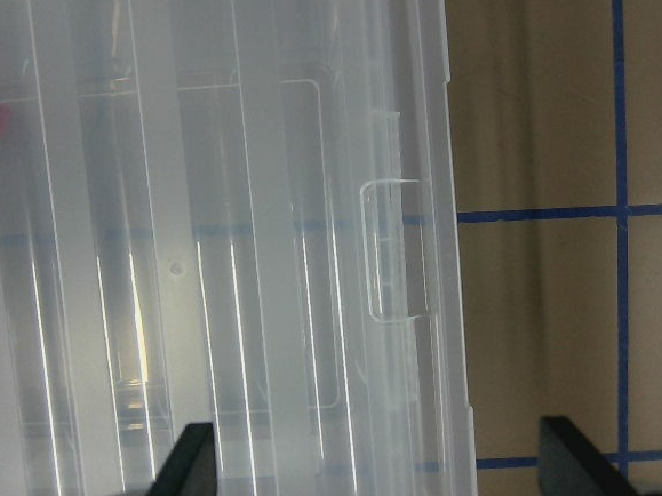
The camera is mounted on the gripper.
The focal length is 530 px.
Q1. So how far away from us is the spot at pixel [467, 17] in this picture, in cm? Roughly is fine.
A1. Close to 48 cm.

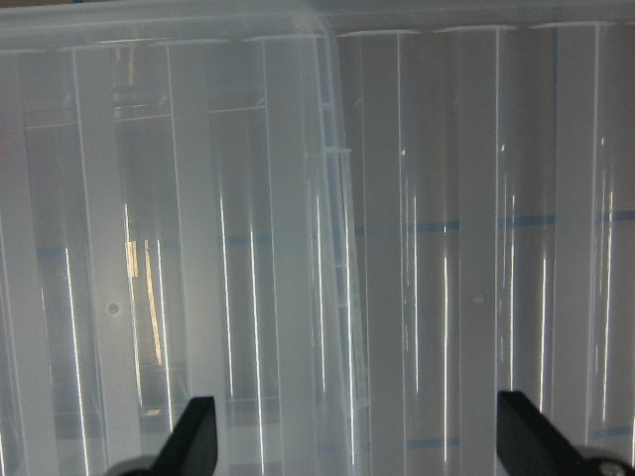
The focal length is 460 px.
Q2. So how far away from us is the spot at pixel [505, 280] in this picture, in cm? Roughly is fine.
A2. Close to 49 cm.

